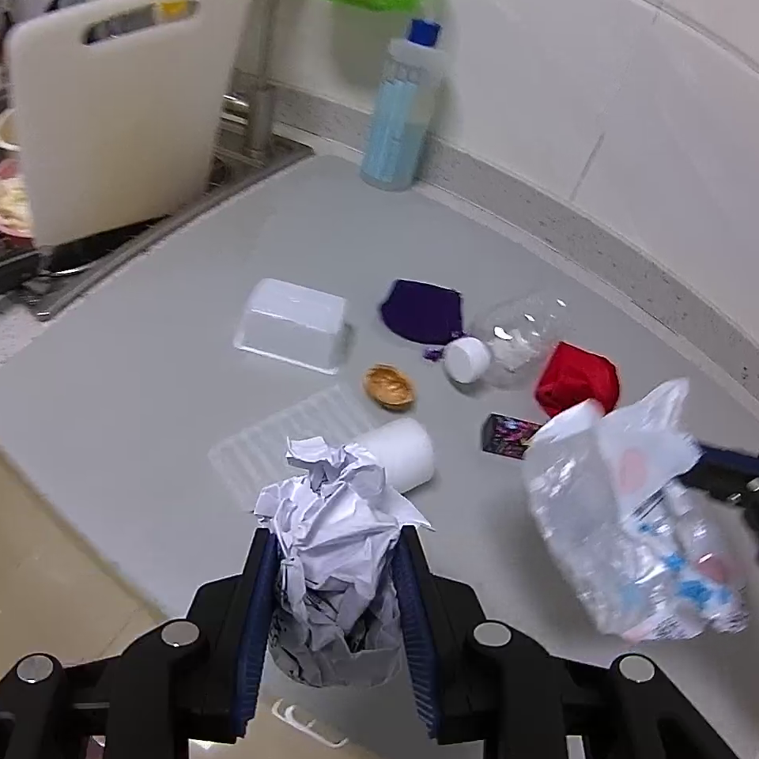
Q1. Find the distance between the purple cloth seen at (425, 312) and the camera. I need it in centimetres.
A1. About 38.8cm.

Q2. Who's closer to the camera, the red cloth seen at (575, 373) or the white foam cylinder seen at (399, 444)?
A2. The white foam cylinder.

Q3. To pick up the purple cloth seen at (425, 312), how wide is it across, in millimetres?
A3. About 69mm.

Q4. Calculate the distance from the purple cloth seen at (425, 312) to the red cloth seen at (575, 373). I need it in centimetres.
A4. About 13.1cm.

